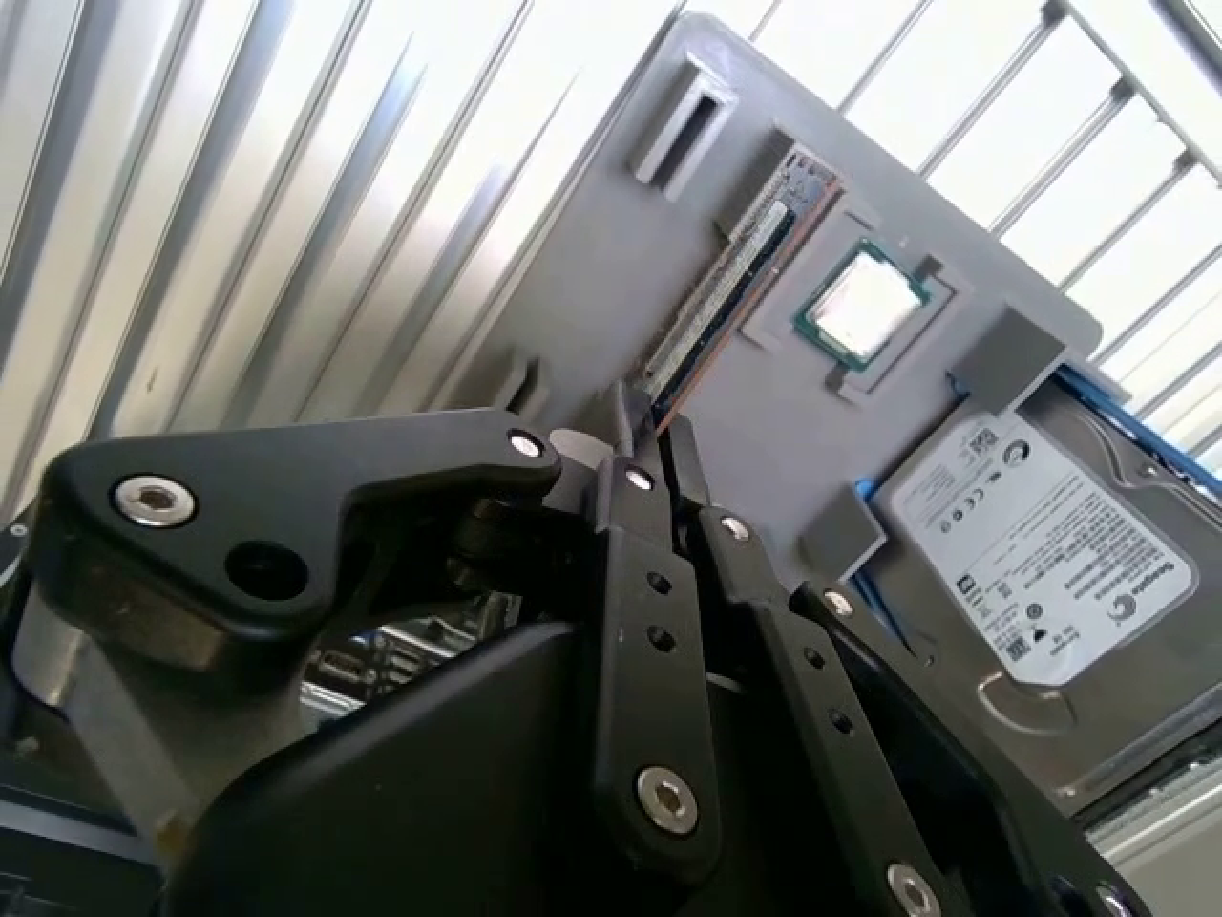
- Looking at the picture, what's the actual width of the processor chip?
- 3.6 cm.
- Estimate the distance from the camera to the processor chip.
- 26.8 cm.
